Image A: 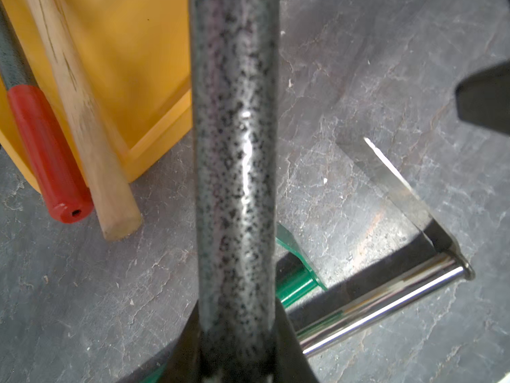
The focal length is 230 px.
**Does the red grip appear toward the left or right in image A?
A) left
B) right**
A)

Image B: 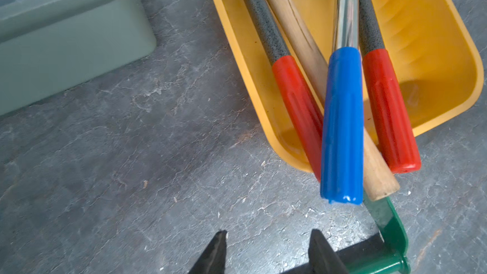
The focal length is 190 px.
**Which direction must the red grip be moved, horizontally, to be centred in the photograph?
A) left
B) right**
A)

